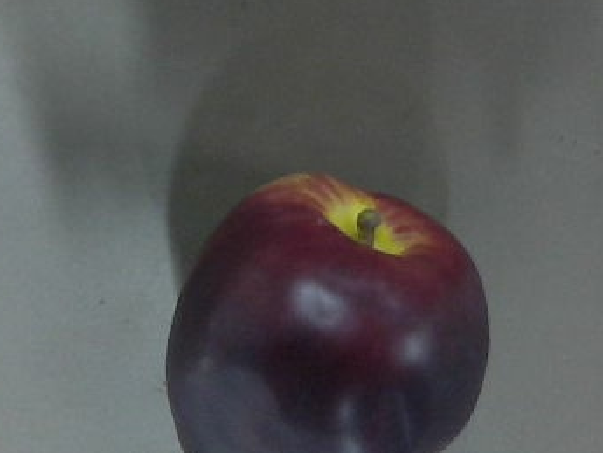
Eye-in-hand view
distance from camera to the point at (374, 165)	23 centimeters.
true distance the point at (450, 256) to the point at (196, 452)	7 centimeters.
line length the point at (374, 165) to the point at (334, 233)	5 centimeters.
depth order the point at (450, 256) vs the point at (434, 189) - farther	The point at (434, 189).
direct distance the point at (434, 189)–the point at (471, 299)	5 centimeters.
depth of the point at (394, 366)	18 centimeters.
